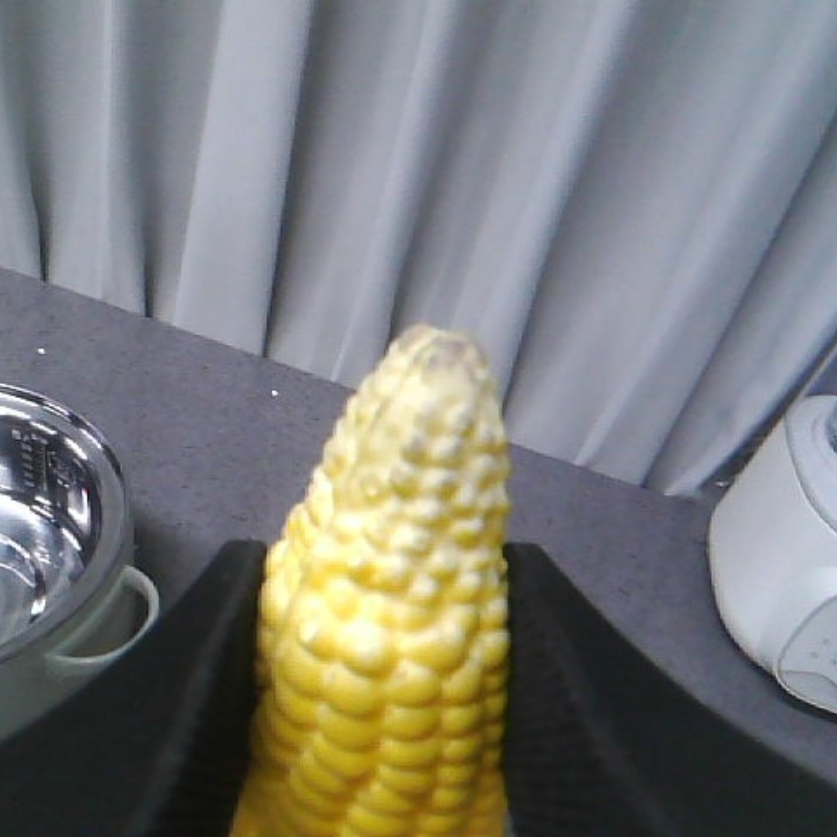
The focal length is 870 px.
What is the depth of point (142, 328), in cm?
86.1
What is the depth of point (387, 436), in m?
0.100
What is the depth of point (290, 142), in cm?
71.8
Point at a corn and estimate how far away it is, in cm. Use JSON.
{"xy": [382, 637], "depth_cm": 9.7}
